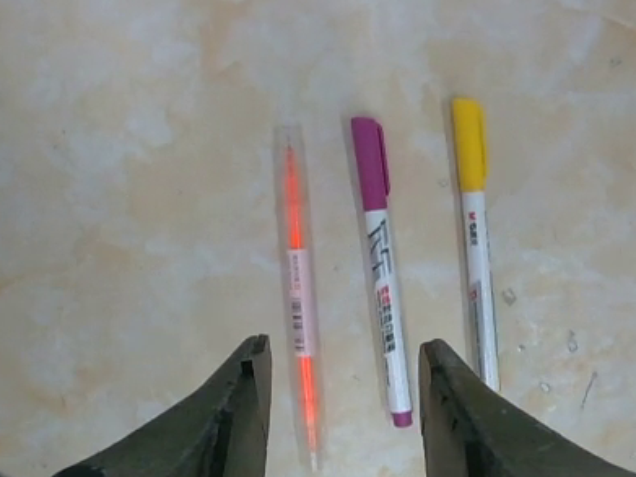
Q1. When shrinking the frame from the left edge only, which survives the crop longest, the purple-capped pen seen at (366, 134) or the white pen seen at (469, 118)?
A1. the white pen

Q2. In a frame centered on the white pen seen at (469, 118) with image x pointing right, is the x coordinate of the orange-pink pen seen at (298, 253) positive or negative?
A2. negative

Q3. To crop the orange-pink pen seen at (298, 253) out of the photo while keeping the purple-capped pen seen at (366, 134), which edge should you trim from: top or bottom?
A3. bottom

